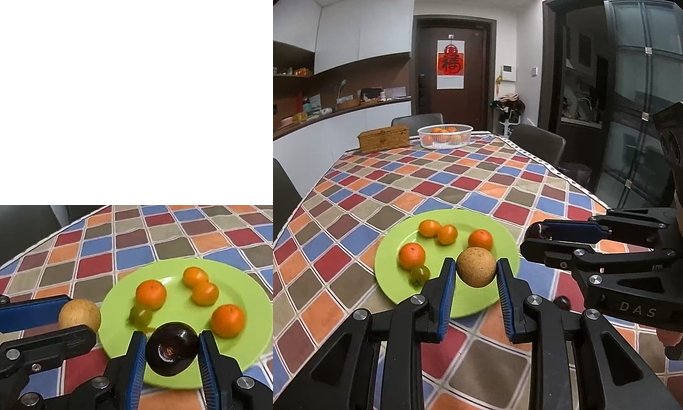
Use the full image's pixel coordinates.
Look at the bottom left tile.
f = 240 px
Looking at this photo, what's the depth of the glossy dark plum near (171, 349)? [meters] A rough figure will do. Tell me briefly.
Somewhere near 0.11 meters.
Does the glossy dark plum near (171, 349) surpass 0.01 meters in width? Answer yes or no.
yes
